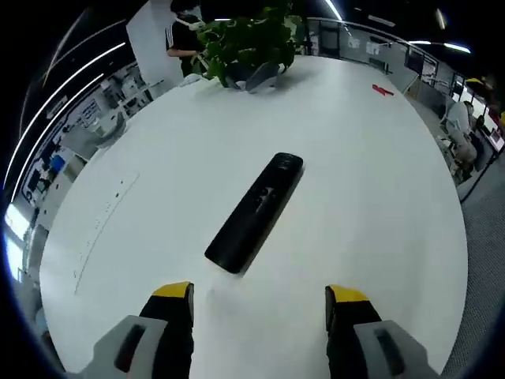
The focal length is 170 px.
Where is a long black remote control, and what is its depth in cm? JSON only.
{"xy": [232, 248], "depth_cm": 14.4}
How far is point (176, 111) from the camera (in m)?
0.399
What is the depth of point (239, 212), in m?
0.164
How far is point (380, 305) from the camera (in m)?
0.102
